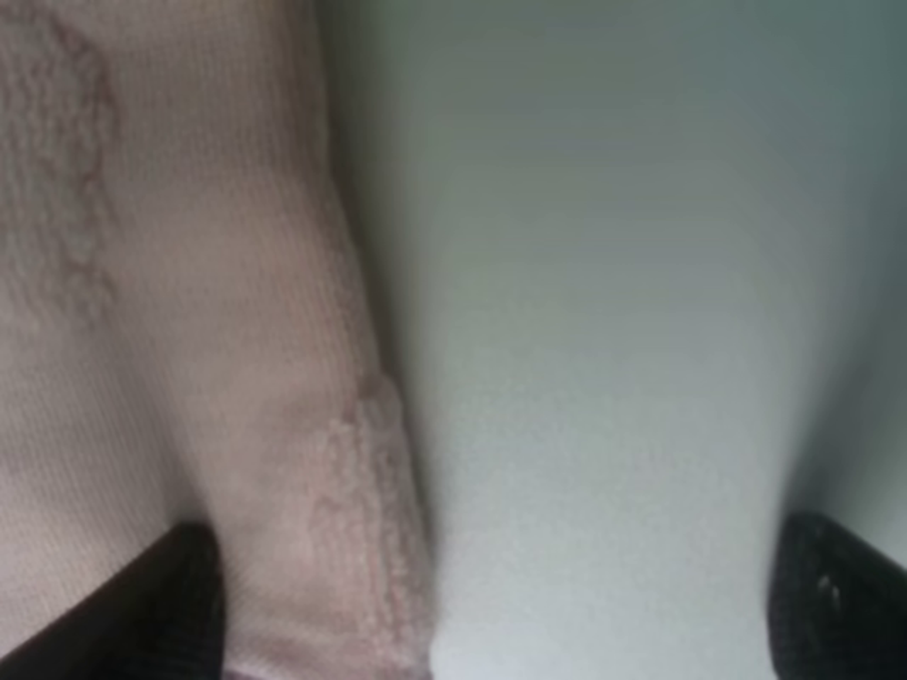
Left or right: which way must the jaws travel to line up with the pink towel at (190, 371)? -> left
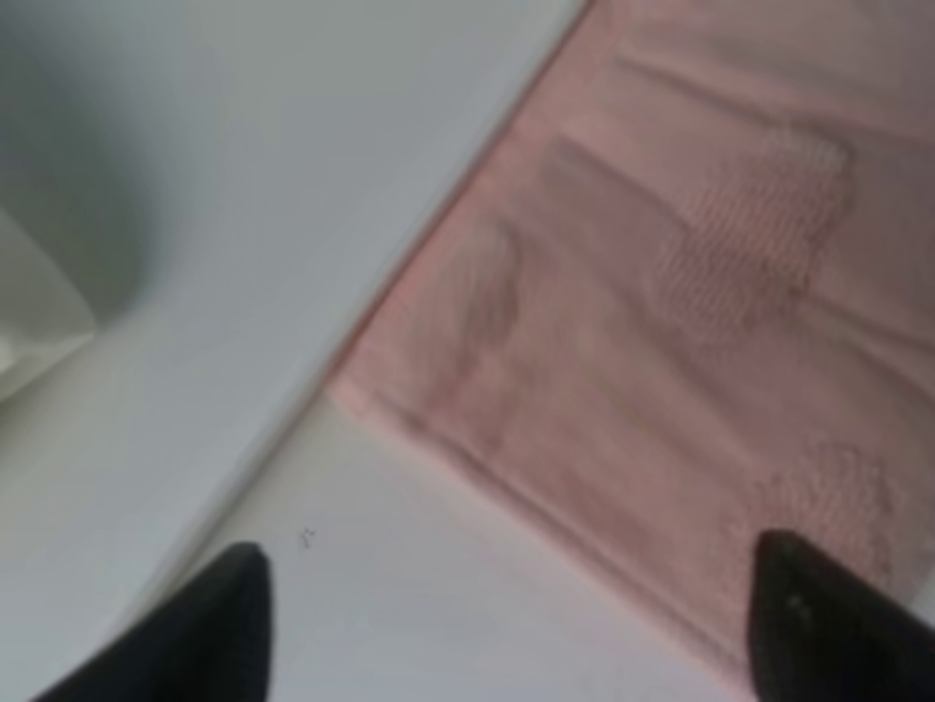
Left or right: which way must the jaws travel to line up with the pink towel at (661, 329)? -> right
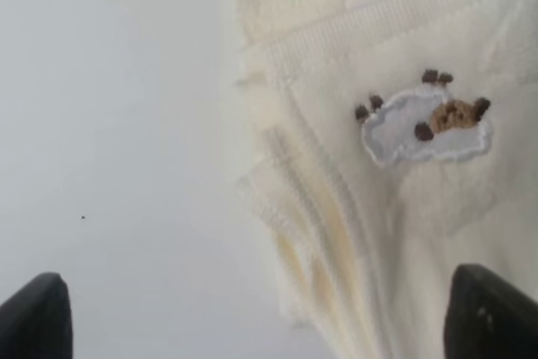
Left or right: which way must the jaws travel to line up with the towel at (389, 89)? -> right
